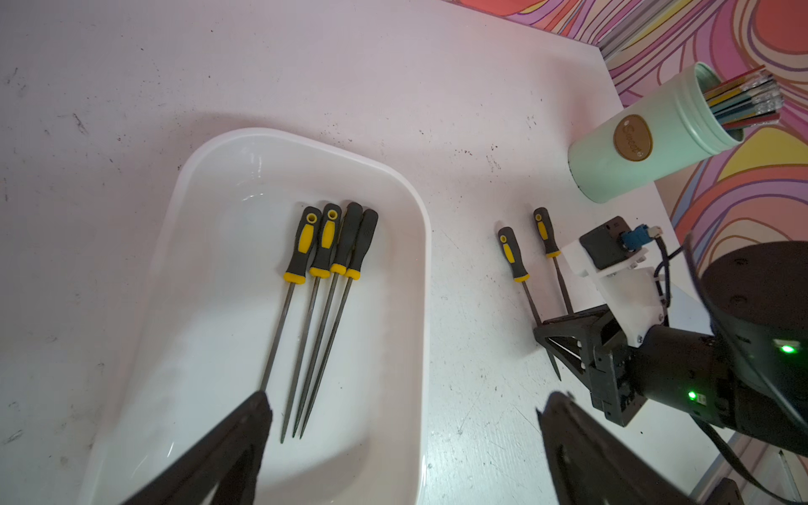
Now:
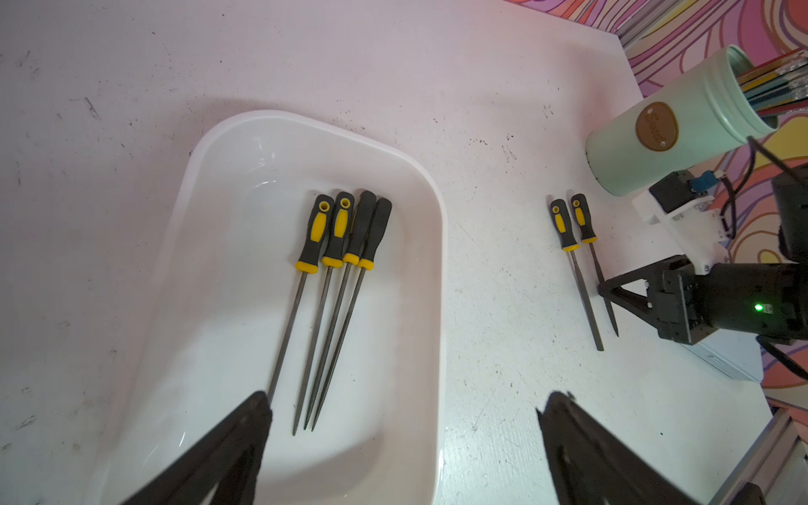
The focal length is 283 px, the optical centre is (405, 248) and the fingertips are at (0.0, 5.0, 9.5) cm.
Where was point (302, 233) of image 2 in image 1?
[290, 244]
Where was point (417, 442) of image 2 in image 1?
[402, 447]
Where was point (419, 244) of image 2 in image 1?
[404, 253]
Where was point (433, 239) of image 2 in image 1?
[417, 249]
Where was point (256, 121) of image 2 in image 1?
[245, 139]
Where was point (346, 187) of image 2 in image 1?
[333, 199]
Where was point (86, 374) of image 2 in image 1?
[73, 387]
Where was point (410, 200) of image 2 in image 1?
[396, 211]
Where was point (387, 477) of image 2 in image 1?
[374, 481]
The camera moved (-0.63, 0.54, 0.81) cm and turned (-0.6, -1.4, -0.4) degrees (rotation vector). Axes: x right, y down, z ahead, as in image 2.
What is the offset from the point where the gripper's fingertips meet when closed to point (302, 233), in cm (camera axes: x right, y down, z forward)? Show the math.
Match in image 1: (290, 244)
Lens distortion: small
With the camera's turn undone = (290, 244) rotated by (0.6, 1.4, 0.4) degrees = (298, 240)
Disparity in y = 240 - 233 = 7 px, too small to triangulate
Depth ≈ 23.3 cm
Right of the camera = (x - centre x) · depth / focal length = (302 - 405) · 23.3 / 283 = -8.5 cm
Down from the camera = (y - centre y) · depth / focal length = (233 - 248) · 23.3 / 283 = -1.2 cm
From the fingertips = (right, down, depth) - fingertips = (-8.5, -1.2, 23.3) - (0.0, 5.0, 9.5) = (-8.5, -6.2, 13.8) cm
Is that point where the fingertips would close? no
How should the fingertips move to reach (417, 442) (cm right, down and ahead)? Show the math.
Match in image 1: (402, 447)
Lens distortion: small
With the camera's turn undone = (402, 447) rotated by (0.6, 1.4, 0.4) degrees = (408, 443)
Disparity in x = 408 - 417 = -9 px, too small to triangulate
Depth ≈ 19.8 cm
Right of the camera ≈ 0.8 cm
Down from the camera ≈ 12.7 cm
From the fingertips = (right, down, depth) - fingertips = (0.8, 12.7, 19.8) - (0.0, 5.0, 9.5) = (0.8, 7.7, 10.3) cm
Is that point where the fingertips would close? no
